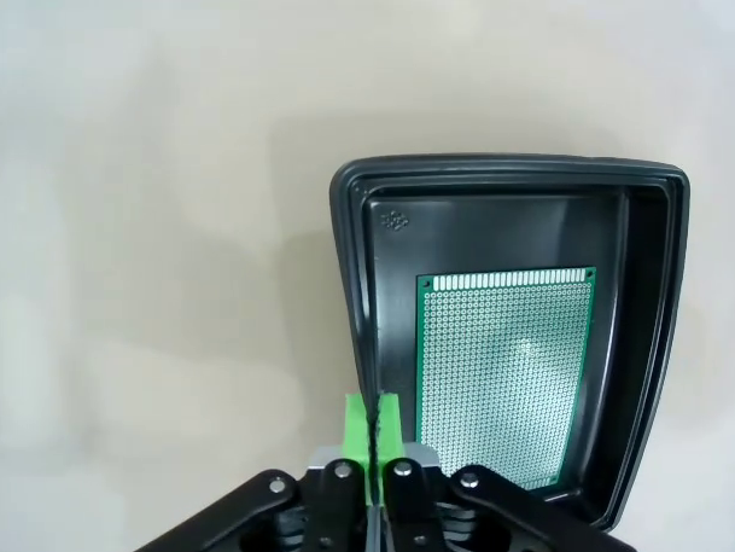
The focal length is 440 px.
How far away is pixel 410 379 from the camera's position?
0.559 ft

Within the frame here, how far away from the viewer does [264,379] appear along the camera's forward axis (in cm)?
18.2

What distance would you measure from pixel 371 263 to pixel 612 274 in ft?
0.342

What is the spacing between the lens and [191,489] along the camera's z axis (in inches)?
7.75

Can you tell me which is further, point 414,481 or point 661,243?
point 661,243

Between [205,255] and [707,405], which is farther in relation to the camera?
[707,405]

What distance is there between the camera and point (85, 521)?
0.670 feet

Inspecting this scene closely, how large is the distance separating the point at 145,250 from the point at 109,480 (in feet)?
0.453

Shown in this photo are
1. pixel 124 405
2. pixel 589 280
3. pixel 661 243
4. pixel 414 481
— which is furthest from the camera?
pixel 124 405

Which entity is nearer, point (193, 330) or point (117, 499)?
point (193, 330)

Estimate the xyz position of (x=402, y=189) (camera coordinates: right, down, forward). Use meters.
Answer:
(0.011, -0.028, 0.138)

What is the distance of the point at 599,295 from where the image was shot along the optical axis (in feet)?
0.543

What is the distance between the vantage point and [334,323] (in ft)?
0.581

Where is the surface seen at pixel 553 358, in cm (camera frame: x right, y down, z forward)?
(7.9, 3.5, 17.2)

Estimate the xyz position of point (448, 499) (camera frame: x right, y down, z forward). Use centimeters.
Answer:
(2.0, 5.5, 9.6)

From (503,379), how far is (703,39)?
200 mm

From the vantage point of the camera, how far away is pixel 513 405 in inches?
7.00

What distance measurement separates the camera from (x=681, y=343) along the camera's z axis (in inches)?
7.39

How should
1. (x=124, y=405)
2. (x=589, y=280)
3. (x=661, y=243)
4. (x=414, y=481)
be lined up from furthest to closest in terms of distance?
(x=124, y=405) → (x=589, y=280) → (x=661, y=243) → (x=414, y=481)

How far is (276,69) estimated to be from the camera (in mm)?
152

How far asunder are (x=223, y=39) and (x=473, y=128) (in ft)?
0.342

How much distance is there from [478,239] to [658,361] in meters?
0.092

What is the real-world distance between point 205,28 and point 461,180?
0.384 ft
